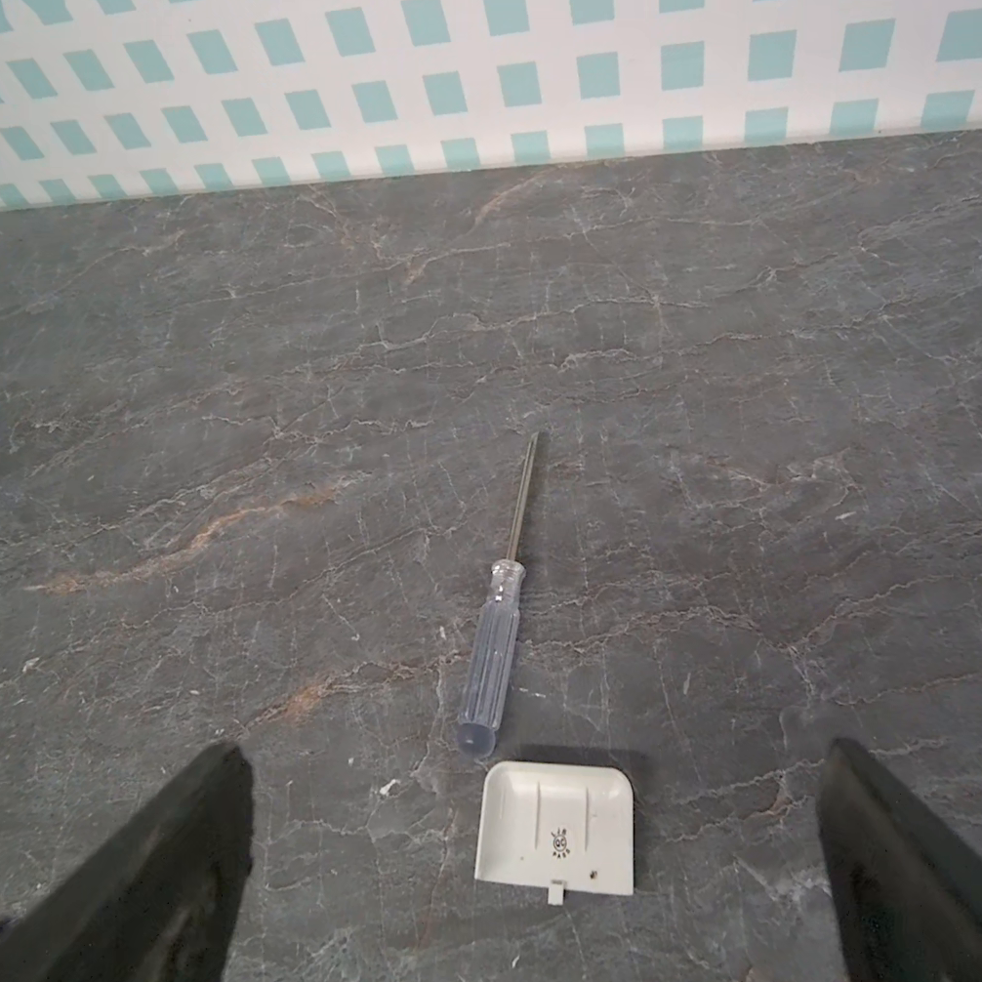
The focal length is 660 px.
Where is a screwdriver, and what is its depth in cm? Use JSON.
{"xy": [494, 649], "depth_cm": 27.1}
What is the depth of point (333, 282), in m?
0.457
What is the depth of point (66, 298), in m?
0.512
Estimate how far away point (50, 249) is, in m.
0.560
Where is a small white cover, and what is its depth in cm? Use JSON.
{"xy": [559, 812], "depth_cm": 23.6}
